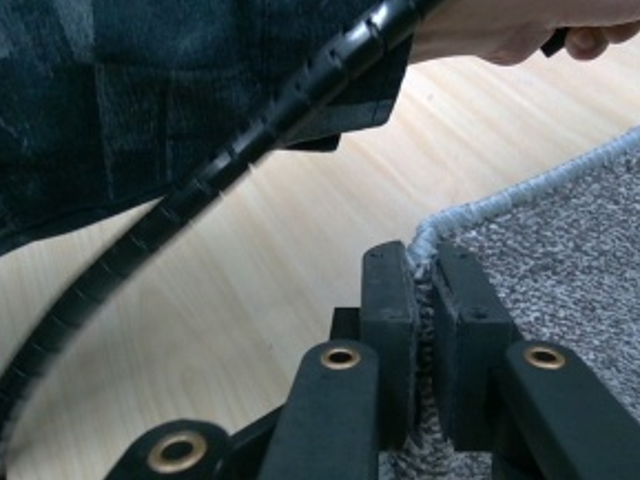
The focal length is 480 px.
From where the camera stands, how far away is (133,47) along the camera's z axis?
4.94 inches

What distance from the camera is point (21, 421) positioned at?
20.9cm

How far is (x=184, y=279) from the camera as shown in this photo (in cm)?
25.5

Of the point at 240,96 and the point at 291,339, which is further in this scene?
the point at 291,339

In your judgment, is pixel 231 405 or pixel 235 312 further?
pixel 235 312

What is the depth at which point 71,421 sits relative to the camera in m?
0.208

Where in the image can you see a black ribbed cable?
(180, 206)

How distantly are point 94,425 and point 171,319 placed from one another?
0.180 feet

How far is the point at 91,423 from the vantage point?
207mm

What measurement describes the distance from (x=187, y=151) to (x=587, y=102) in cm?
32.7

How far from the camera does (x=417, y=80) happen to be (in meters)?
0.375

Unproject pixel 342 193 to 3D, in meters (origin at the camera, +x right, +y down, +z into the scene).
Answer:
(0.014, -0.028, 0.294)

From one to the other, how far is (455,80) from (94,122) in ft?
1.009

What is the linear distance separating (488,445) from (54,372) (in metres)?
0.206

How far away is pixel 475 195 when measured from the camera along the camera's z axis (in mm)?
285

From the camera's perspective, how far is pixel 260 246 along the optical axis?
0.878ft

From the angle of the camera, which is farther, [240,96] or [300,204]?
[300,204]

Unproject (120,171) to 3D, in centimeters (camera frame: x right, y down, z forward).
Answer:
(-5.7, -2.0, 14.6)
